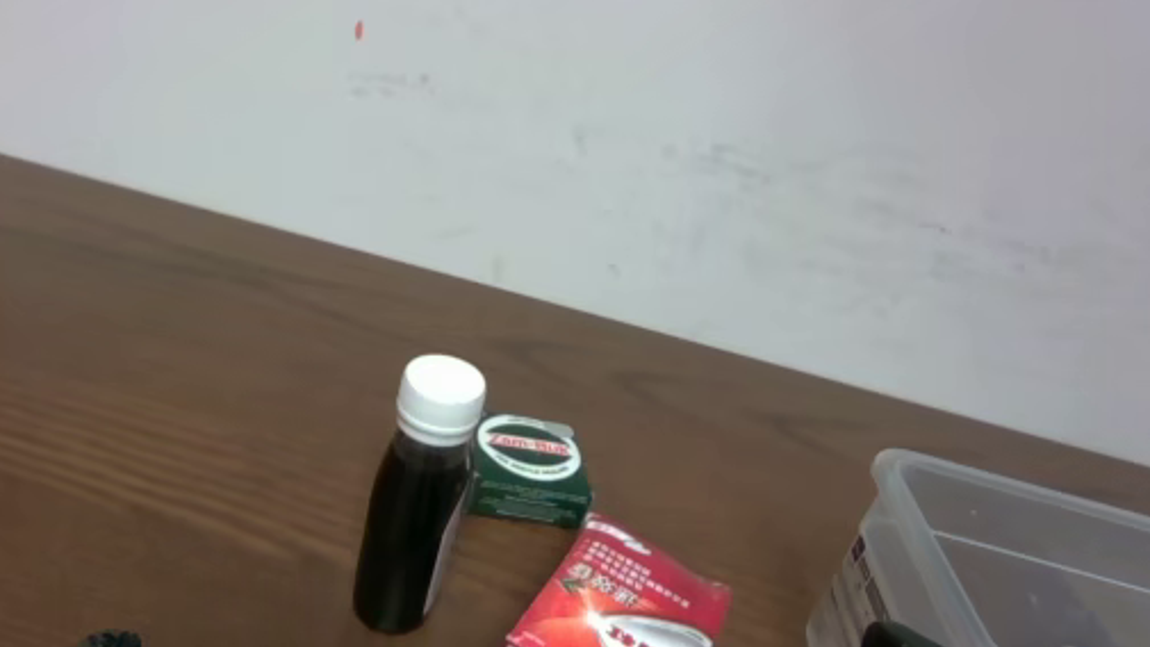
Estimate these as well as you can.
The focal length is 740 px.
narrower than 0.6in, the bottle?
1. Yes 2. No
-> 2
Which is closest to the camera between the container located at (x=1016, y=570) and the bottle?
1. the bottle 2. the container
-> 1
Straight-line distance, the container located at (x=1016, y=570) to the bottle located at (x=415, y=506)?
1. 6.4in 2. 17.9in 3. 3.8in 4. 10.7in
-> 4
